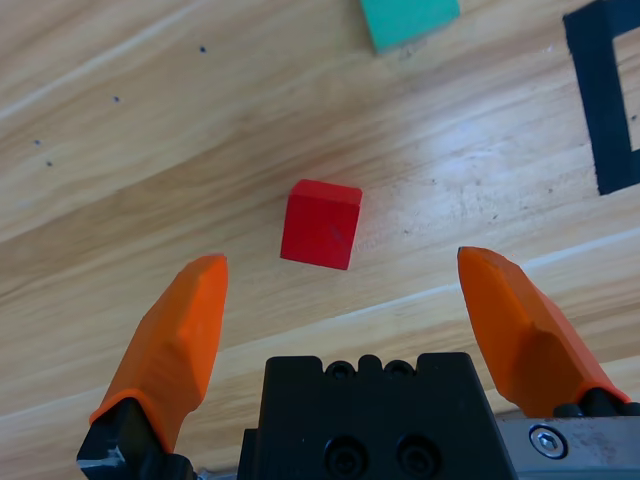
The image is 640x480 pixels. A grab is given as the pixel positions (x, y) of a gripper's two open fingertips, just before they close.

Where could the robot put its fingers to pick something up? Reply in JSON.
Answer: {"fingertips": [[276, 208], [374, 226]]}

